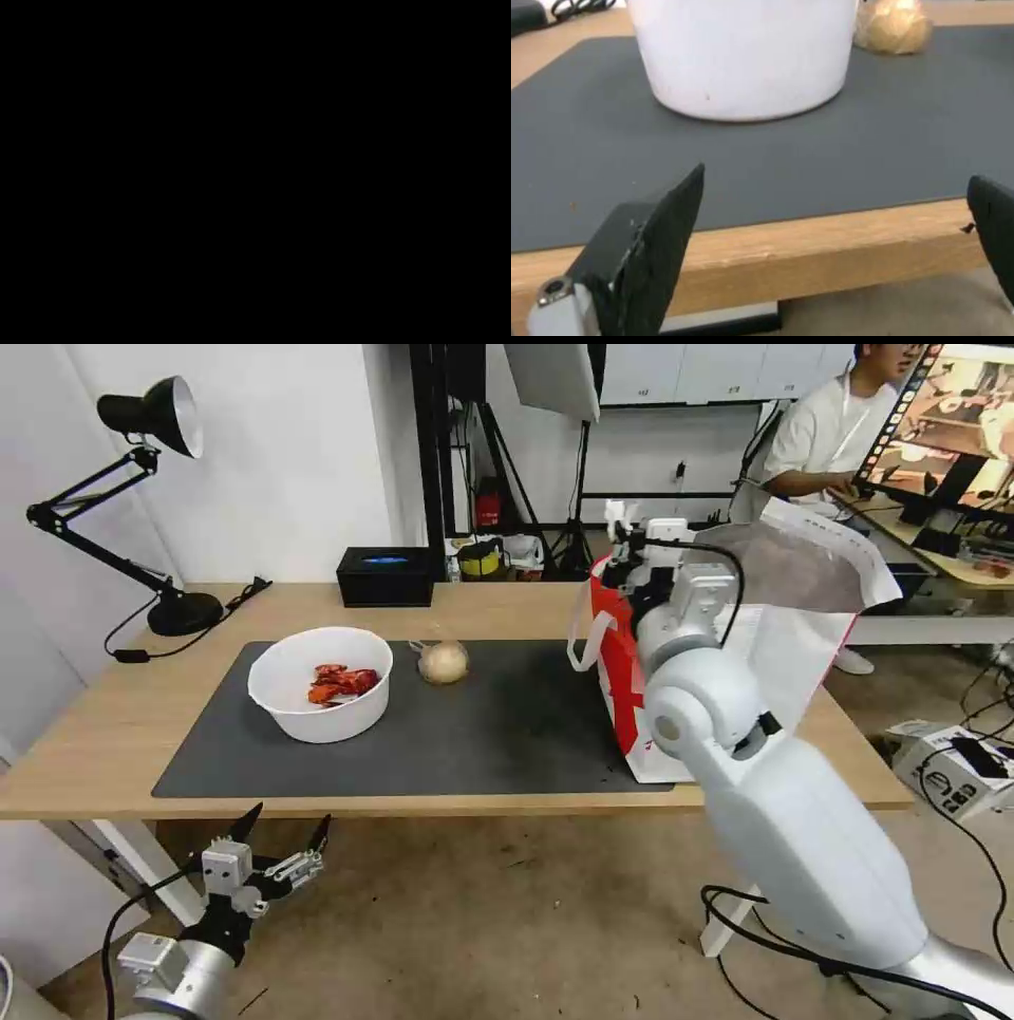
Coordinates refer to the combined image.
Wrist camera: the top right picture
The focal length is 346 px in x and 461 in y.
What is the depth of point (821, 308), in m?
1.187
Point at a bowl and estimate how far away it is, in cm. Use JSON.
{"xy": [744, 28], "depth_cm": 24.8}
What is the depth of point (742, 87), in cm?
27.0
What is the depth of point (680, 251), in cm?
11.1
